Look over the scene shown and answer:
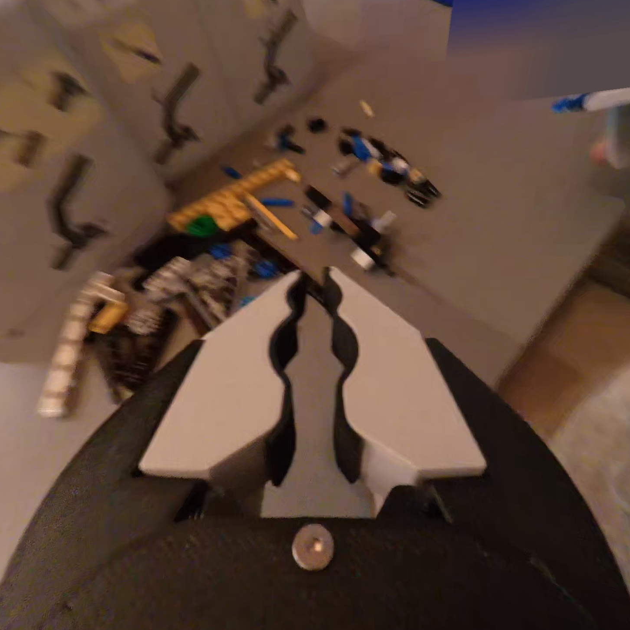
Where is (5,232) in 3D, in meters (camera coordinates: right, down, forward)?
(-0.173, -0.046, 0.198)

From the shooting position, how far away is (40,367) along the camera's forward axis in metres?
0.218

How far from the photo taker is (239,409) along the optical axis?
0.076 metres

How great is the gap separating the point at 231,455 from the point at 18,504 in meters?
0.196

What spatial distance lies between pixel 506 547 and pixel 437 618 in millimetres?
17

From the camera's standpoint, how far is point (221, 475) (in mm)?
65

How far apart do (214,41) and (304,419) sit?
0.892 ft

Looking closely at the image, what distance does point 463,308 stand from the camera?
22.7cm

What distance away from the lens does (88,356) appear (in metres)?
0.220

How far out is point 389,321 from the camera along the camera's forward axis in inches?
4.05

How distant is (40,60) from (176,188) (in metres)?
0.111

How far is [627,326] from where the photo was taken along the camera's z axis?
0.233 m

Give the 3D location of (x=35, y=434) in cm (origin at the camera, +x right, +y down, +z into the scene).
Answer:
(-15.7, 6.8, 20.1)

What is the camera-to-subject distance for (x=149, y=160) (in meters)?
0.264

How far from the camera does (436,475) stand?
0.209 feet

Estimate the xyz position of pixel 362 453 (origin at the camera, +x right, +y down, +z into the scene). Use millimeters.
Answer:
(10, 28, 71)

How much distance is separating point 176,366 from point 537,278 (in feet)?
0.783

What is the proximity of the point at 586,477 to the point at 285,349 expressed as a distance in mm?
177
